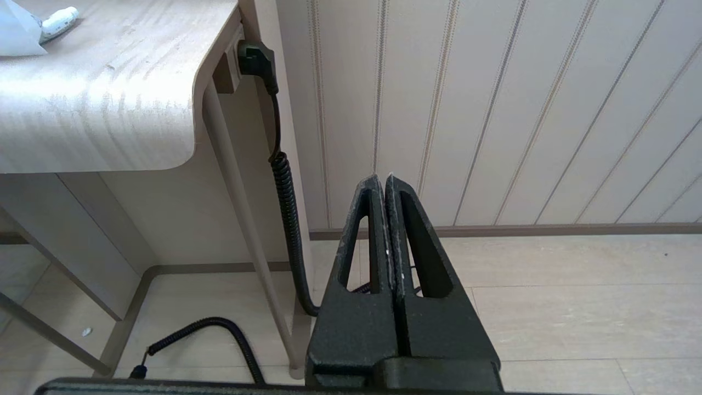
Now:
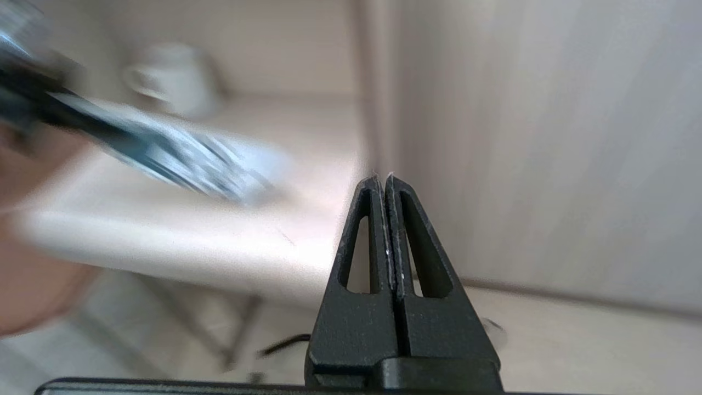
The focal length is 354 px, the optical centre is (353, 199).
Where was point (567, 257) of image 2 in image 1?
[479, 178]
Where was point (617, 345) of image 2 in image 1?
[530, 262]
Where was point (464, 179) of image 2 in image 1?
[369, 92]
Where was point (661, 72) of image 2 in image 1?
out of view
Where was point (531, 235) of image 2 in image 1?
[443, 157]
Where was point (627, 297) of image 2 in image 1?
[534, 216]
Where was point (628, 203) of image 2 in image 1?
[529, 105]
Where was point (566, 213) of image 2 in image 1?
[474, 125]
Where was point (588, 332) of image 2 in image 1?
[505, 255]
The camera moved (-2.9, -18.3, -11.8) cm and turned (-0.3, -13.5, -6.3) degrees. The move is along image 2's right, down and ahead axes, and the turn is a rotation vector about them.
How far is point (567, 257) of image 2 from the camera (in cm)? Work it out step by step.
Same point in image 1: (479, 178)
Lens distortion: small
Without the rotation = (479, 178) rotated by (0.3, 13.5, 6.3) degrees = (586, 194)
Disparity in y = 194 - 257 = -63 px
Pixels from centre = 194 - 199 = -5 px
Depth = (focal length × move down - pixels from centre × move ahead) / disparity = (354 × (-18.3) - (-5) × (-11.8)) / (-63) = (-6478.2 - 59) / (-63) = -6537.2 / (-63) = 103.8 cm
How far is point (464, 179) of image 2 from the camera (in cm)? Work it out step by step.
Same point in image 1: (369, 92)
Lens distortion: small
Without the rotation = (369, 92) rotated by (0.3, 13.5, 6.3) degrees = (468, 92)
Disparity in y = 92 - 179 = -87 px
Pixels from centre = 92 - 199 = -107 px
Depth = (focal length × move down - pixels from centre × move ahead) / disparity = (354 × (-18.3) - (-107) × (-11.8)) / (-87) = (-6478.2 - 1262.6) / (-87) = -7740.8 / (-87) = 89.0 cm
